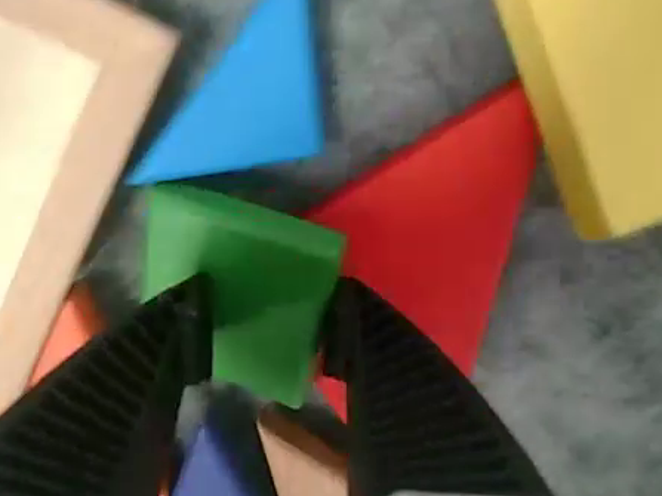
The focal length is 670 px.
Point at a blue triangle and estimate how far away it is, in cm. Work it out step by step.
Position in the image: (245, 104)
Opposite edges: (212, 64), (324, 142)
Span in pixels = √((324 - 212)² + (142 - 64)²) = 136 px
True span ≈ 2.3 cm
Distance = focal length · true span / span in pixels = 670 · 2.3 / 136 = 11.3 cm
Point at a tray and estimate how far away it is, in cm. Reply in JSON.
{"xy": [122, 110], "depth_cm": 11.1}
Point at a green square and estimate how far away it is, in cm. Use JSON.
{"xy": [245, 273], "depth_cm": 11.4}
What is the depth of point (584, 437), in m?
0.146
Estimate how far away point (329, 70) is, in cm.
12.0
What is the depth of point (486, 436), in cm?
8.5
